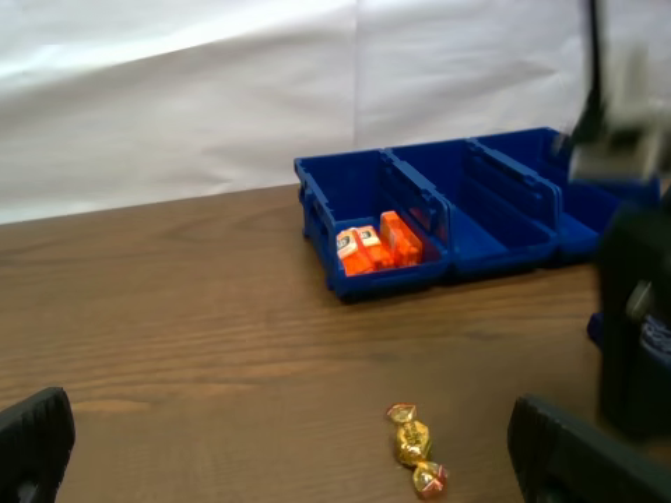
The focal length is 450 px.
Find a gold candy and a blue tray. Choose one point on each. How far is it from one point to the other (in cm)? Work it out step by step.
Gold candy: at (413, 433), depth ≈ 26.8 cm
Blue tray: at (488, 203), depth ≈ 46.6 cm
Gap across the image ≈ 20.9 cm
Depth gap = 46.6 - 26.8 = 19.8 cm
Straight-line distance = √(gap across the image² + depth gap²) = √(20.9² + 19.8²) = 28.8 cm
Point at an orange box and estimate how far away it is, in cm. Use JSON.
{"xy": [404, 243], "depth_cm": 40.4}
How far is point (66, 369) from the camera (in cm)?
35.4
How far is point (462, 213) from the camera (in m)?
0.510
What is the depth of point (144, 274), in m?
0.463
